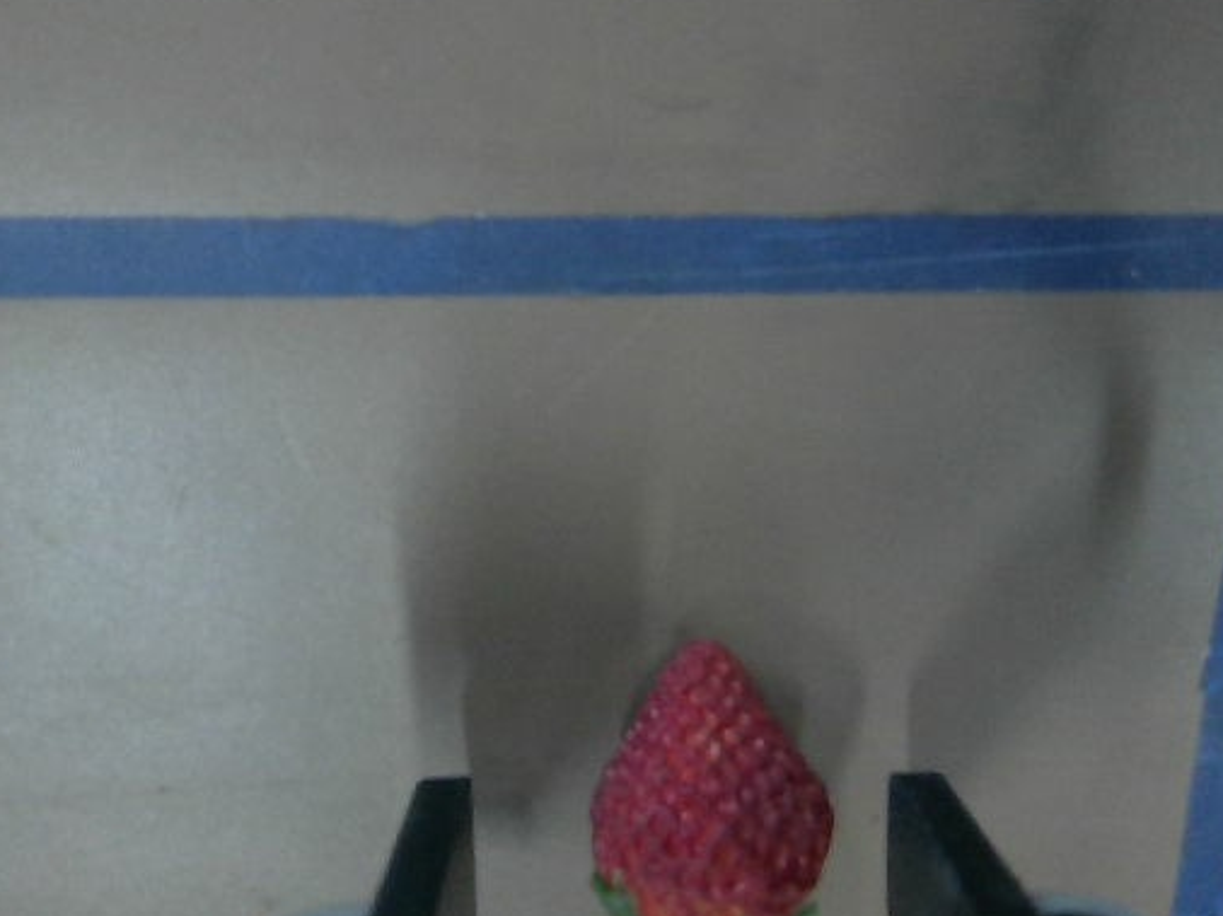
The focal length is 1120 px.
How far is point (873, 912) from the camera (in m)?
0.169
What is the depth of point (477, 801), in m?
0.161
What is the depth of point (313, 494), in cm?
14.9
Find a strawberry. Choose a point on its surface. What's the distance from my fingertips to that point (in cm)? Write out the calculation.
Where the fingertips would meet: at (678, 835), depth ~ 16.0 cm
Strawberry: at (711, 815), depth ~ 13.5 cm
Ahead = object depth - fingertip depth = 13.5 - 16.0 = -2.5 cm
Right of the fingertips ~ 0.2 cm
Down from the fingertips ~ -1.1 cm
Total distance = sqrt(ahead**2 + right**2 + down**2) = sqrt((-2.5)**2 + 0.2**2 + (-1.1)**2) = 2.7 cm
